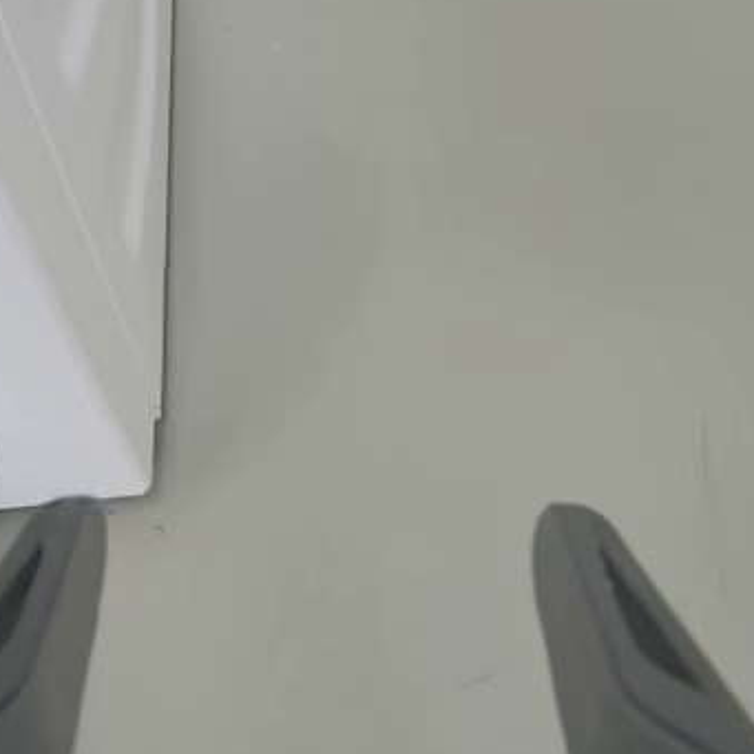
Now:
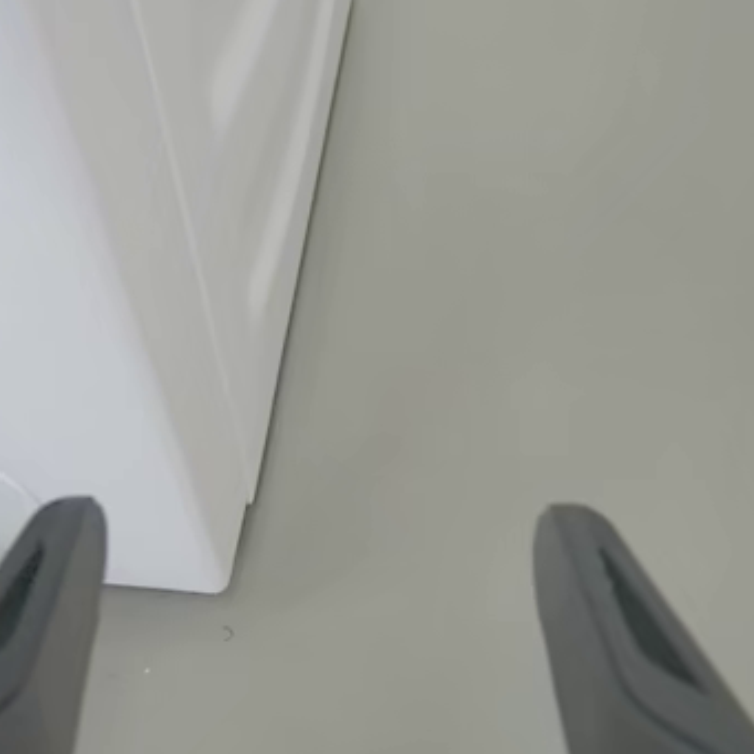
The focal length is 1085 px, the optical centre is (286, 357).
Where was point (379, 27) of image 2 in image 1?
out of view
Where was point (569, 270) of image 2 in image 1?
[400, 177]
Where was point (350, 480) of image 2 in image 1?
[242, 383]
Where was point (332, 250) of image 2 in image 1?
[195, 195]
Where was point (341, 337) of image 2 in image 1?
[215, 266]
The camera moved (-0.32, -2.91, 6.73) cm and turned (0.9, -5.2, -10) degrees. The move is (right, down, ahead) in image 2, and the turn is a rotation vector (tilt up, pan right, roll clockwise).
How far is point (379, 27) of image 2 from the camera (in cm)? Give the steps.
Same point in image 1: out of view, so can't triangulate
Depth ≈ 60.0 cm
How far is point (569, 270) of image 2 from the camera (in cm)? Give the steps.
Same point in image 1: (400, 177)
Lens distortion: small
Without the rotation = (400, 177) rotated by (-0.9, 5.2, 10) degrees = (529, 223)
Disparity in y = 223 − 270 = -47 px
Pixels from centre = 223 − 357 = -134 px
Depth = (focal length × move down − pixels from centre × move ahead) / disparity = (1085 × (-2.91) − (-134) × 6.73) / (-47) = (-3157.35 − (-901.82)) / (-47) = -2255.53 / (-47) = 48.0 cm
